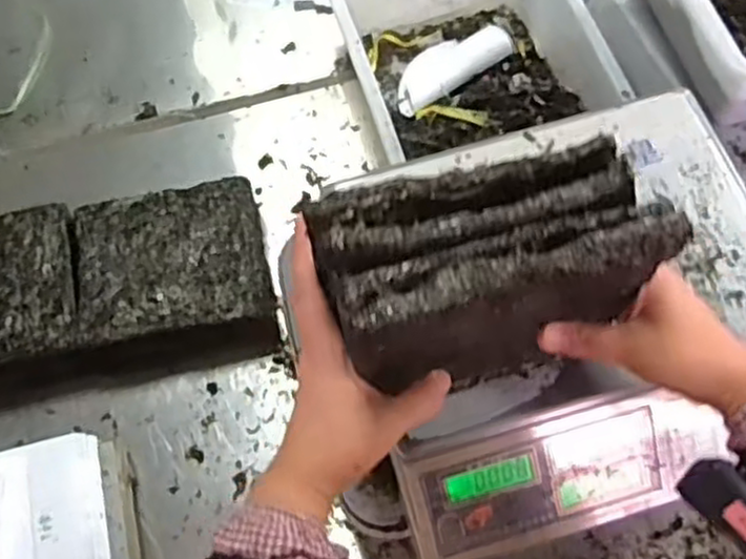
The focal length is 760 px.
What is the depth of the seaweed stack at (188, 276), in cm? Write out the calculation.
Opposite edges: (76, 267), (269, 267)
Real size ~ 21.4 cm
Apparent size = 269 - 76 = 193 px
Depth = focal length * real size / apparent size = 760 * 21.4 / 193 = 84.3 cm
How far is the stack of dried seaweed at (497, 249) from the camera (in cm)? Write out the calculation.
Opposite edges: (328, 303), (691, 224)
Real size ~ 20.2 cm
Apparent size = sqrt((691 - 328)**2 + (303 - 224)**2) = 371 px
Depth = focal length * real size / apparent size = 760 * 20.2 / 371 = 41.4 cm
